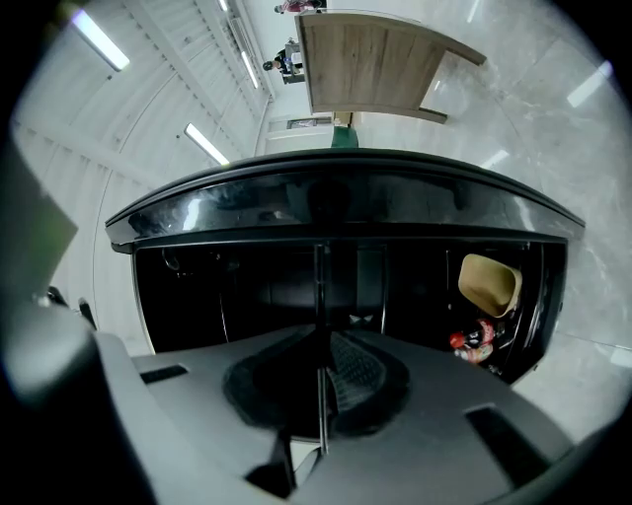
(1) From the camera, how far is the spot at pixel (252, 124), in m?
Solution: 3.204 m
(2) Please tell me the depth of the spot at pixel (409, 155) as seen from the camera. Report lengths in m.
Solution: 0.077 m
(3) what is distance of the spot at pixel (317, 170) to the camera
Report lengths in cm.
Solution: 8.0 cm
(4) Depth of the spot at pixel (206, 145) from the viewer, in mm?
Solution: 1663 mm
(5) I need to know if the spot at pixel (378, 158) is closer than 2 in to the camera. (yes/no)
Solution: No
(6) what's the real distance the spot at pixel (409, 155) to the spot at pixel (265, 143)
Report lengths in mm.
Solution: 4955 mm
